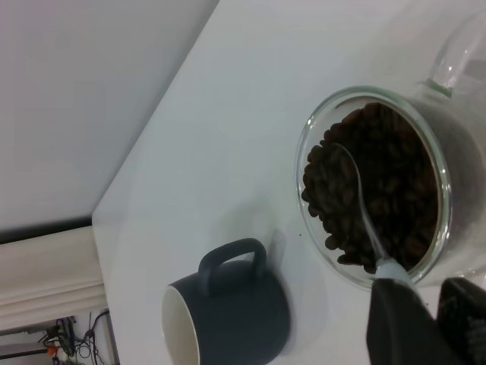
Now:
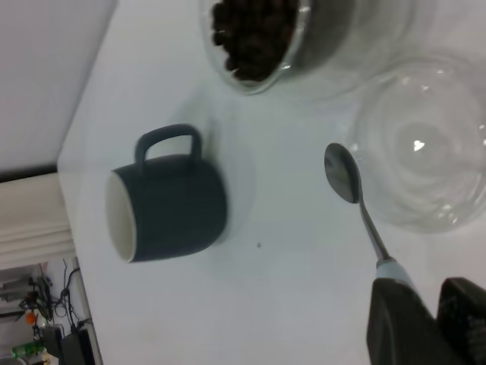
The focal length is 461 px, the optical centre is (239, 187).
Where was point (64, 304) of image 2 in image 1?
[88, 345]
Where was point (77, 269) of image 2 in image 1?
[105, 313]
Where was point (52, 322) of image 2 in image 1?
[75, 359]
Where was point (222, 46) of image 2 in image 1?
[320, 220]
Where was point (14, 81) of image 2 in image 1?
[59, 153]
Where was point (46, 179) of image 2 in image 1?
[79, 232]
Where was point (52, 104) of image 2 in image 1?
[93, 169]
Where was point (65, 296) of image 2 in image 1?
[90, 338]
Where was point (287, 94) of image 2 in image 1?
hidden
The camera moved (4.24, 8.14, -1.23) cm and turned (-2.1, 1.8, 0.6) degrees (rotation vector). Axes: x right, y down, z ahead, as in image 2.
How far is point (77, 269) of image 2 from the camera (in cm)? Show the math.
Same point in image 1: (105, 313)
Lens distortion: small
Without the rotation = (105, 313) rotated by (2.1, -1.8, -0.6) degrees = (92, 298)
Shift in y = 298 - 269 = 29 px
Pixels from centre = 298 - 187 = 111 px
Depth = (focal length × move down - pixels from centre × move ahead) / shift = (461 × 8.14 - 111 × (-1.23)) / 29 = (3752.54 - (-136.53)) / 29 = 3889.07 / 29 = 134.1 cm
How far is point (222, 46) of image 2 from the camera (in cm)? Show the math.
Same point in image 1: (320, 220)
Lens distortion: small
Without the rotation = (320, 220) rotated by (2.1, -1.8, -0.6) degrees = (305, 202)
Shift in y = 202 - 46 = 156 px
Pixels from centre = 202 - 187 = 15 px
Depth = (focal length × move down - pixels from centre × move ahead) / shift = (461 × 8.14 - 15 × (-1.23)) / 156 = (3752.54 - (-18.45)) / 156 = 3770.99 / 156 = 24.2 cm
